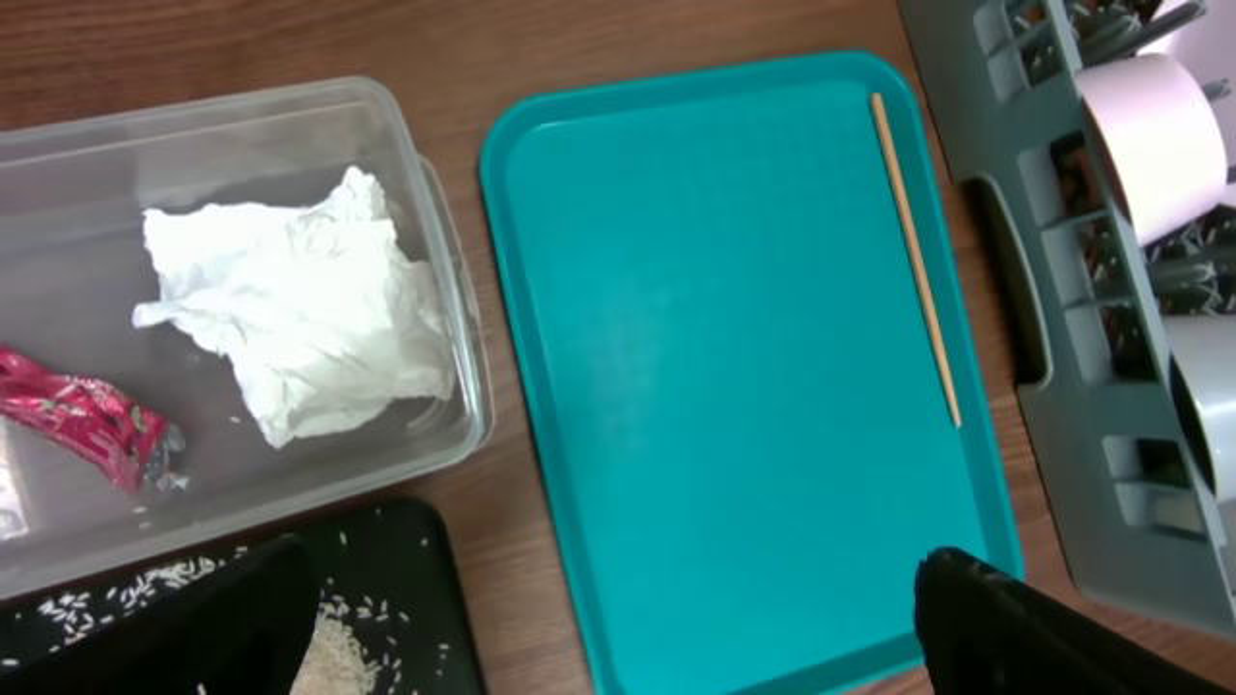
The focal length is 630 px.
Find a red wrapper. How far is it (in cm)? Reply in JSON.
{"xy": [74, 408], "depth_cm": 32.3}
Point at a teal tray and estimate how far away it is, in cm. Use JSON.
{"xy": [765, 472], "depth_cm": 41.5}
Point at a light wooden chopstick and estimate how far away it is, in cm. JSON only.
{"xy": [877, 99], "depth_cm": 44.2}
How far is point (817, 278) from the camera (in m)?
0.429
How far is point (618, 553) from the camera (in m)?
0.396
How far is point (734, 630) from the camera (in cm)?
40.5
